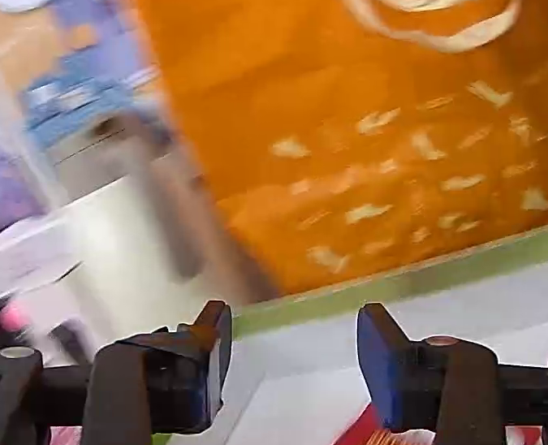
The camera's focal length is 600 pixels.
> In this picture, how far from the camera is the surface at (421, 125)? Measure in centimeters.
40.2cm
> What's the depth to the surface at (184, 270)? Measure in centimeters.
45.7cm
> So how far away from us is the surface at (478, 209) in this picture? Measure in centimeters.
40.9cm
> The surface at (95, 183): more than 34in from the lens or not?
No
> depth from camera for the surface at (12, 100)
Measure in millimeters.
590mm
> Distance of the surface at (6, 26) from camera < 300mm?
No
